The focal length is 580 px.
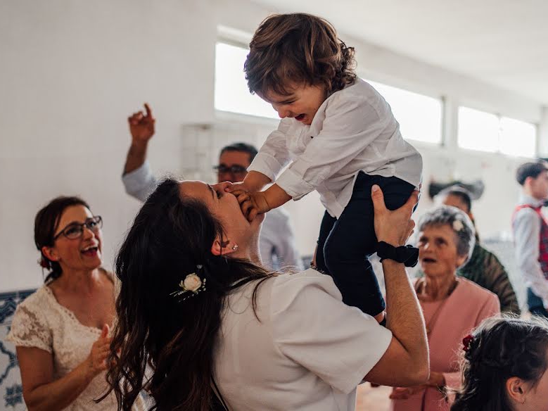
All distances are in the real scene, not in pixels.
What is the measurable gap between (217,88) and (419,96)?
3.36m

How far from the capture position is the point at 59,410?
191cm

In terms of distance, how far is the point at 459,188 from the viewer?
4.03 meters

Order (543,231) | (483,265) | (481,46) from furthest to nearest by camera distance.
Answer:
(481,46) > (543,231) > (483,265)

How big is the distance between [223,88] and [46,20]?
5.15 feet

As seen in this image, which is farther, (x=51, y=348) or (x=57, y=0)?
(x=57, y=0)

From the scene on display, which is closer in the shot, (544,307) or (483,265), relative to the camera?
(483,265)

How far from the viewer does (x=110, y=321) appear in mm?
2170

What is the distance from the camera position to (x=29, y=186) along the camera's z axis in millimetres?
3033

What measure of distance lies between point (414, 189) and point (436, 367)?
101cm

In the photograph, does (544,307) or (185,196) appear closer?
(185,196)

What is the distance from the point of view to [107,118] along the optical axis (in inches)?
135

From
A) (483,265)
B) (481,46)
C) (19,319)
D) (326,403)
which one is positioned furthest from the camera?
(481,46)

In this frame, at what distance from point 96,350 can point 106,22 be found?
225cm

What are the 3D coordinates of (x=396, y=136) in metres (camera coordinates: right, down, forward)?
(0.31, -0.17, 1.47)

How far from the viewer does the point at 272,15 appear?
1.46 m

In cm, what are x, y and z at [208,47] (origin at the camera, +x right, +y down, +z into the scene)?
(-46, -111, 407)

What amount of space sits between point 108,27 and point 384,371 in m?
2.89

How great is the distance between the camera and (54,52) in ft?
10.3

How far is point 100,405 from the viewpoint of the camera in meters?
1.94

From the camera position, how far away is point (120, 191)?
3491 millimetres

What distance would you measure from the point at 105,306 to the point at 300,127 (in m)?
1.12

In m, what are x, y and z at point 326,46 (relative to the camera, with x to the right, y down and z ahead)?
(0.12, -0.38, 1.39)
